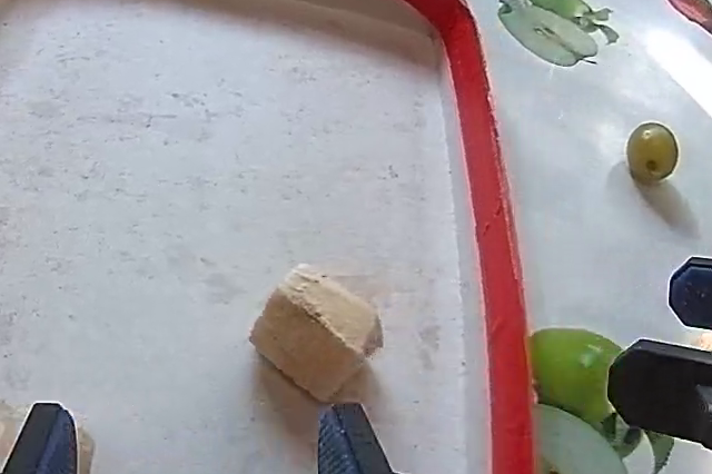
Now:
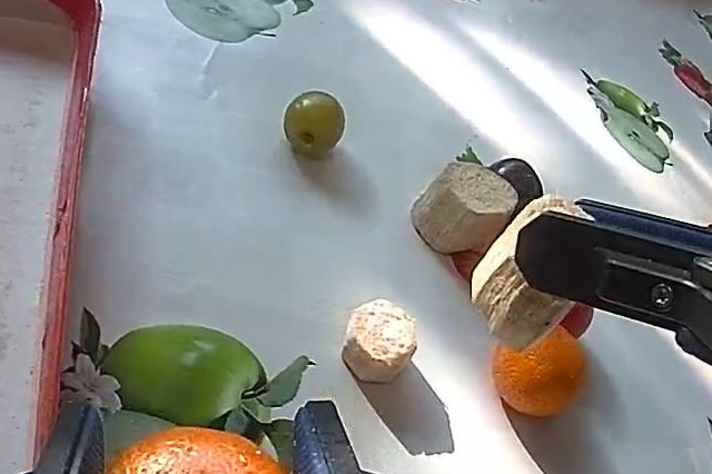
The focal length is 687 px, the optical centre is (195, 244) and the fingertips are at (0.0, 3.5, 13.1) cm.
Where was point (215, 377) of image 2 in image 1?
[603, 378]
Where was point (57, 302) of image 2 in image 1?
[513, 299]
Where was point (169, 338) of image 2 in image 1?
[568, 340]
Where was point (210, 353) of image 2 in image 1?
[600, 356]
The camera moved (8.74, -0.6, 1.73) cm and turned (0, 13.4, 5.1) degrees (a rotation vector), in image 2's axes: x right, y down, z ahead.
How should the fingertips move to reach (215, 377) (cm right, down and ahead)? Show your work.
Same point in image 1: (603, 378)
Lens distortion: too large to triangulate
Depth ≈ 21.1 cm
Right of the camera = (x - centre x) · depth / focal length = (215 - 195) · 21.1 / 687 = 0.6 cm
Down from the camera = (y - centre y) · depth / focal length = (377 - 244) · 21.1 / 687 = 4.1 cm
From the fingertips = (right, down, depth) - fingertips = (0.6, 4.1, 21.1) - (0.0, 3.5, 13.1) = (0.6, 0.6, 8.0) cm
Between the fingers? no
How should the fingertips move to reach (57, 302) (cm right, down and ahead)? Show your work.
Same point in image 1: (513, 299)
Lens distortion: too large to triangulate
Depth ≈ 18.3 cm
Right of the camera = (x - centre x) · depth / focal length = (57 - 195) · 18.3 / 687 = -3.7 cm
Down from the camera = (y - centre y) · depth / focal length = (302 - 244) · 18.3 / 687 = 1.5 cm
From the fingertips = (right, down, depth) - fingertips = (-3.7, 1.5, 18.3) - (0.0, 3.5, 13.1) = (-3.7, -2.0, 5.2) cm
Between the fingers? no
